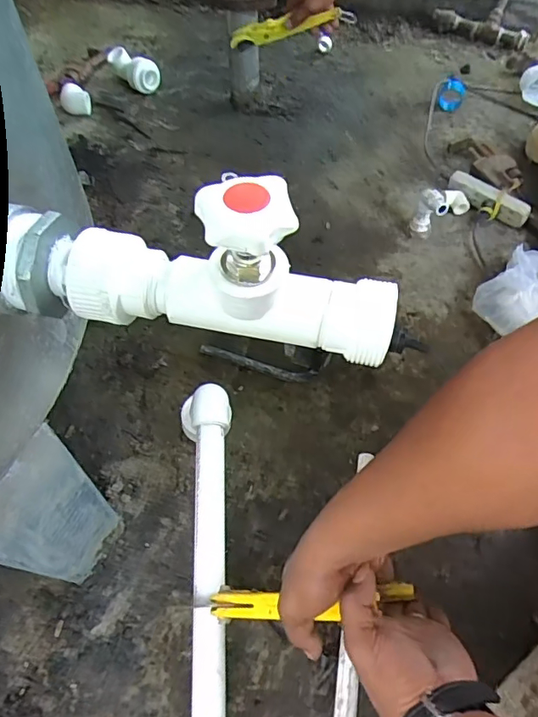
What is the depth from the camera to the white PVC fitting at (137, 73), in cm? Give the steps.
Edge pixels: (106, 56), (160, 83)
True size parallel to the image plane ≈ 12.5 cm
Apparent size = √((160 - 106)² + (83 - 56)²) = 60 px
Focal length ≈ 500 px
Distance = focal length · true size / apparent size = 500 · 12.5 / 60 = 104.2 cm
